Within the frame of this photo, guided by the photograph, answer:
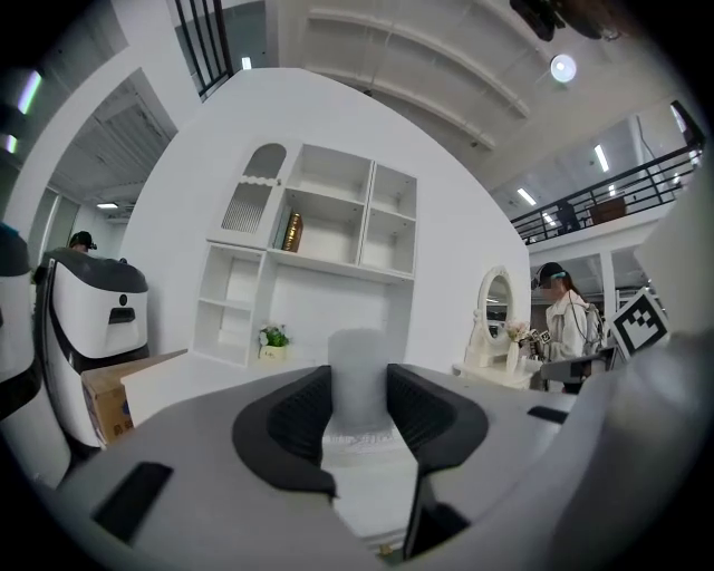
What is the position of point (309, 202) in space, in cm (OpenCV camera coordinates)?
(-25.5, -43.4, 80.0)

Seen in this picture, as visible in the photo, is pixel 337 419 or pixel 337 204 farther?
pixel 337 204

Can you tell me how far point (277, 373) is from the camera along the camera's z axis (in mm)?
633

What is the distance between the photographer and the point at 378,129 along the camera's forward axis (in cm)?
115.6

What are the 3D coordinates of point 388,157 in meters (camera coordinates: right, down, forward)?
(0.235, -1.017, 1.133)

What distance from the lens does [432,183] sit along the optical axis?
123.0 cm

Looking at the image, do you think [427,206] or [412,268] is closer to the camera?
[412,268]

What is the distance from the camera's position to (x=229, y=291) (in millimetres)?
795

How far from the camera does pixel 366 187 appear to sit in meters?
0.81

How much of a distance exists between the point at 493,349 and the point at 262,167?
81.98 inches

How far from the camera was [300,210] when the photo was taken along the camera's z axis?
0.88 meters

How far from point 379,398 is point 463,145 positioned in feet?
20.96

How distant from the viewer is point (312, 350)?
88.1 centimetres

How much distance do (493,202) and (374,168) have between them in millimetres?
1636

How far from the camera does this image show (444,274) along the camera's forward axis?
116.2 cm

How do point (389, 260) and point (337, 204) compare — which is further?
point (389, 260)

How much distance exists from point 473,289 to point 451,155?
143.6cm
